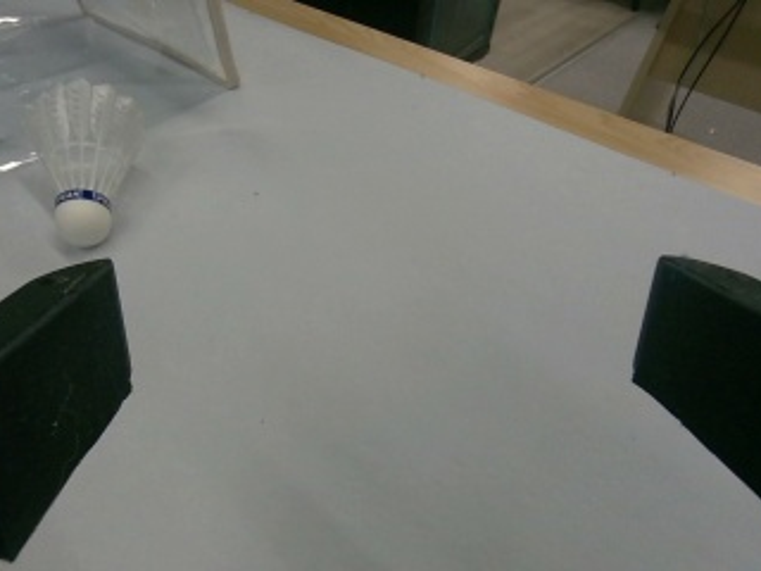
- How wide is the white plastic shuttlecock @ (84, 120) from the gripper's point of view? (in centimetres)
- 4.7 cm
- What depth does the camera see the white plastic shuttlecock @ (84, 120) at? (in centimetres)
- 26.2 cm
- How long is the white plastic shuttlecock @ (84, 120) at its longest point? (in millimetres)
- 70 mm
